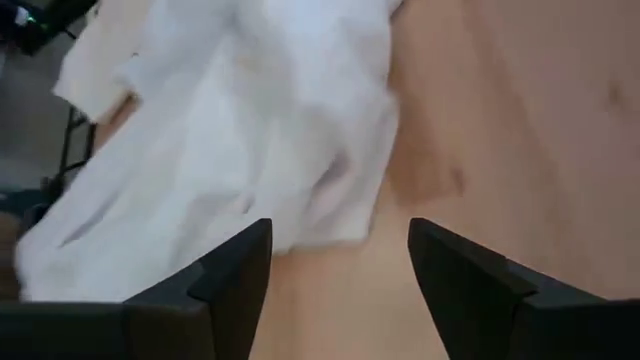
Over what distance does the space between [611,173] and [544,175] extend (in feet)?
0.10

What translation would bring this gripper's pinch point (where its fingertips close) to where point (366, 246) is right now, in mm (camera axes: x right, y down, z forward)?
(22, 27, 116)

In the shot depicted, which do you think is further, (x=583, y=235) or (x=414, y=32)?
(x=414, y=32)

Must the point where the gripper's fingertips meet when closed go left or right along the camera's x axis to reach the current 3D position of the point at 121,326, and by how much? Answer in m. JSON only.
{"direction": "left", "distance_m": 0.031}

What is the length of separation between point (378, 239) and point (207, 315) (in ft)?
0.59

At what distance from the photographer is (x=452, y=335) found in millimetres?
79

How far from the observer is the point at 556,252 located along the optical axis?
175 millimetres

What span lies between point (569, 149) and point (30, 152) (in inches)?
129.20

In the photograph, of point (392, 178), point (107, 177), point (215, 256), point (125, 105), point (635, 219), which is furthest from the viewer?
point (125, 105)

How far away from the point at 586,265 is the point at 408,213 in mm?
97

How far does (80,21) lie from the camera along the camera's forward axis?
0.59 meters

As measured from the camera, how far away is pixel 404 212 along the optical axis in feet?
0.72

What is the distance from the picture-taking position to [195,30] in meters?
0.37

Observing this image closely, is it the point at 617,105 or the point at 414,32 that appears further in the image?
the point at 414,32

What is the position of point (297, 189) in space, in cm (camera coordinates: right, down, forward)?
(-1.6, 0.6, 23.3)

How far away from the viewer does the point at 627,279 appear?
15.9 centimetres

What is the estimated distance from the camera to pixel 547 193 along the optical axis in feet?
0.61

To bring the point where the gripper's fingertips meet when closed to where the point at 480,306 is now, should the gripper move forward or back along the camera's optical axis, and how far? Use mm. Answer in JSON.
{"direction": "back", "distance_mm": 42}

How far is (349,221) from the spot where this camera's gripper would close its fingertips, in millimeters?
127

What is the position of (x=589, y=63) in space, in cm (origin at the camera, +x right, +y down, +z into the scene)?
(16.4, -7.1, 19.4)

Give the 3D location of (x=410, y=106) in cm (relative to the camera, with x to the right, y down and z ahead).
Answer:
(6.8, -5.6, 24.1)

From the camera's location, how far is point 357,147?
22.9 centimetres

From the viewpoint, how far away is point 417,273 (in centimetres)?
9.5

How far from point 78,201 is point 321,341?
0.28m

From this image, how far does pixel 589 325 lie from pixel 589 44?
0.23 meters

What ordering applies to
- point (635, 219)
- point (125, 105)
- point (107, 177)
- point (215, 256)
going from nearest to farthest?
point (215, 256) → point (635, 219) → point (107, 177) → point (125, 105)

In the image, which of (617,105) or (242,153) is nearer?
(617,105)
